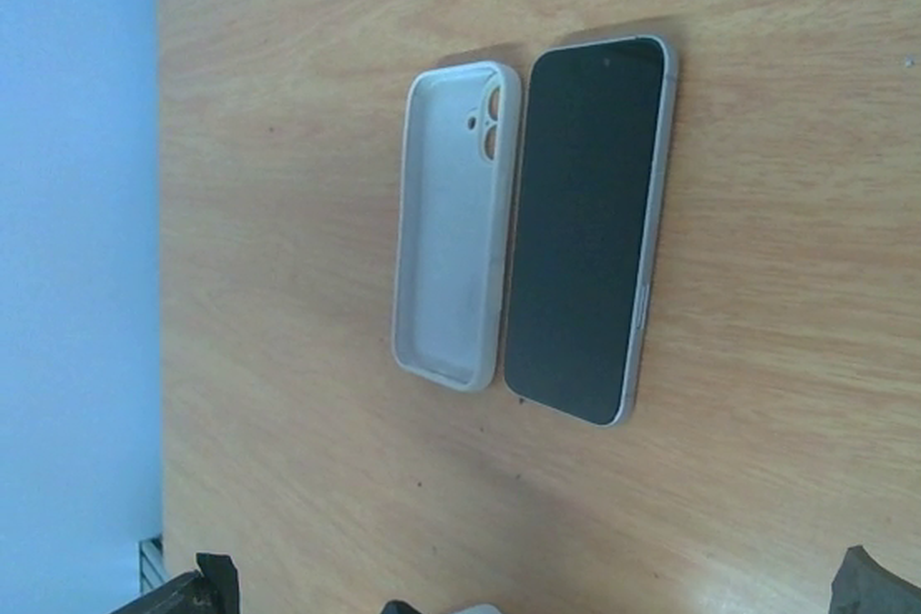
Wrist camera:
On the horizontal axis of the image, the gripper is positioned relative to the phone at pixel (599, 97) on the left.
As seen in the photo, from the white case at pixel (455, 190) the gripper is off to the right.
The vertical direction in the image that takes the gripper toward the phone is up.
the on-screen vertical direction for getting the white case at pixel (455, 190) to the phone is up
